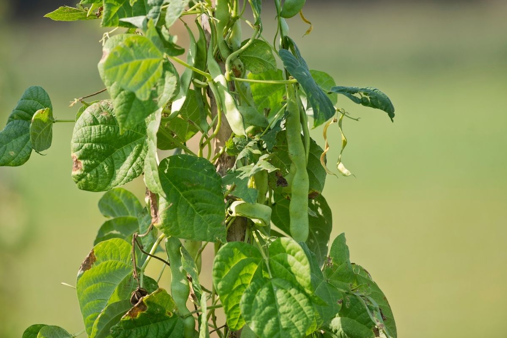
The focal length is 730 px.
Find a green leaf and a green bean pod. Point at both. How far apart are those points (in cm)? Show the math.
Green leaf: at (129, 99), depth ~ 58.3 cm
Green bean pod: at (297, 169), depth ~ 71.6 cm
Offset in the image plane ~ 15.3 cm
Depth offset = 71.6 - 58.3 = 13.3 cm
Total distance = sqrt(offset in the image plane**2 + depth offset**2) = sqrt(15.3**2 + 13.3**2) = 20.3 cm
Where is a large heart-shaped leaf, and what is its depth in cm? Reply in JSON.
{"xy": [106, 149], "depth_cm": 68.0}
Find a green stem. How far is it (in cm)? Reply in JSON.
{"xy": [265, 81], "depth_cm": 67.3}
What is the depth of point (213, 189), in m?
0.661
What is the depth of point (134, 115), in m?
0.581
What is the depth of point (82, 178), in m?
0.666
